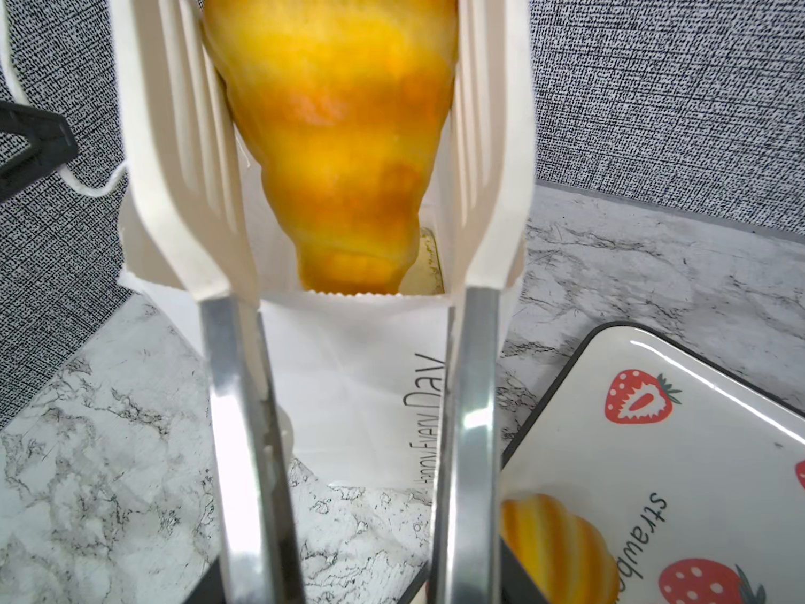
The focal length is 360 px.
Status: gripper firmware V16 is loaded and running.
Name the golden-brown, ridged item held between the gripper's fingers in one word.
Croissant
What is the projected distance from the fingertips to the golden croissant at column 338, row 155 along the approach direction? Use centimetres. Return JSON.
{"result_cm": 3.3}
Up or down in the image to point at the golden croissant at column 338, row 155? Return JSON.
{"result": "up"}
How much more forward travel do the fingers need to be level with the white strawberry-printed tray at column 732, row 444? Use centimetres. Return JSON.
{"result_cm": 14.9}
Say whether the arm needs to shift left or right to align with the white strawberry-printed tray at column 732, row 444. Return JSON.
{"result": "right"}
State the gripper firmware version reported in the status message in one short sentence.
The gripper firmware version is V16.
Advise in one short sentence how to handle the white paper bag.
Hold it gently by the rim so the thin paper doesn't crumple or tear.
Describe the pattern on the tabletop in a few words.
Grey marble-like veins on white
